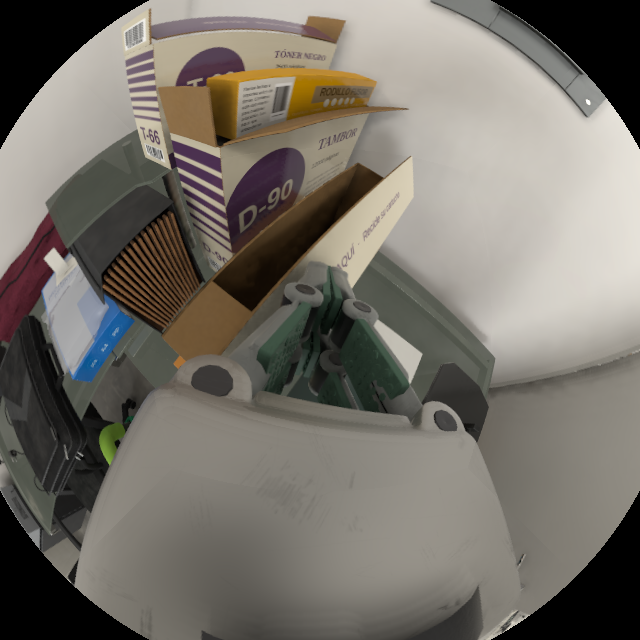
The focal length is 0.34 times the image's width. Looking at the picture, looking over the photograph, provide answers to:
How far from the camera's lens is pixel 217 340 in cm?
16.9

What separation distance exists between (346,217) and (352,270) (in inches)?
2.14

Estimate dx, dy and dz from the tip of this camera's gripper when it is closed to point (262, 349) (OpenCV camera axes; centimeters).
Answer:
(-1.1, 1.2, -7.8)

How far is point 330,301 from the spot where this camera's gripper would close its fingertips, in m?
0.035

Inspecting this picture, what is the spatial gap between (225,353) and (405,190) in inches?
12.26

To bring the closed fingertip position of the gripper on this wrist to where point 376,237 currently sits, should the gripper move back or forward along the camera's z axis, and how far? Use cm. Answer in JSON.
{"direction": "forward", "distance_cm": 9.6}

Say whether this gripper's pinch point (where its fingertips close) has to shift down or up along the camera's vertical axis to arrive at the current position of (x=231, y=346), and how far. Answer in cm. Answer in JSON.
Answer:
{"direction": "down", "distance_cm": 1.9}

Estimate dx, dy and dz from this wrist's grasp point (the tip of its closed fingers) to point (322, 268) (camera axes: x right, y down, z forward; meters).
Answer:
(0.004, -0.023, -0.012)

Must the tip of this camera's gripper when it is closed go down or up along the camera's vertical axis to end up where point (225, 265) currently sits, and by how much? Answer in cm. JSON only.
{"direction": "up", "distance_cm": 4.8}

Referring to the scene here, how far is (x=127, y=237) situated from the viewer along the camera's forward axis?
0.189 metres

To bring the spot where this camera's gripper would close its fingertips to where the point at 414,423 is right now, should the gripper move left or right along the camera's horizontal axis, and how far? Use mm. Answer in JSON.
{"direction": "right", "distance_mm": 27}

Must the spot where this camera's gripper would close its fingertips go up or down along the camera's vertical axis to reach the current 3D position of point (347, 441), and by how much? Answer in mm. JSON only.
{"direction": "down", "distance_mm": 26}

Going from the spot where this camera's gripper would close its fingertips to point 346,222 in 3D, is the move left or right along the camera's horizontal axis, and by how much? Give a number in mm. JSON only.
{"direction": "right", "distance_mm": 24}

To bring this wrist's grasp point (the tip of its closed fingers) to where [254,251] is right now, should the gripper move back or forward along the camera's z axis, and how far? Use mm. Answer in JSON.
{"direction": "forward", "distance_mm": 100}

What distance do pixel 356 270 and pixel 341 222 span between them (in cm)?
6.1

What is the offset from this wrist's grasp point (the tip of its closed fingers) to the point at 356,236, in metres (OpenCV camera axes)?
(0.036, -0.071, 0.057)

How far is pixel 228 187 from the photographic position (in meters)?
0.213

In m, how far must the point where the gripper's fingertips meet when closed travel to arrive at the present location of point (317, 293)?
0.043

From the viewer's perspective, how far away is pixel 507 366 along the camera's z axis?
69.6 cm

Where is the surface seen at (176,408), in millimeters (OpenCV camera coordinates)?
(-23, 14, 27)
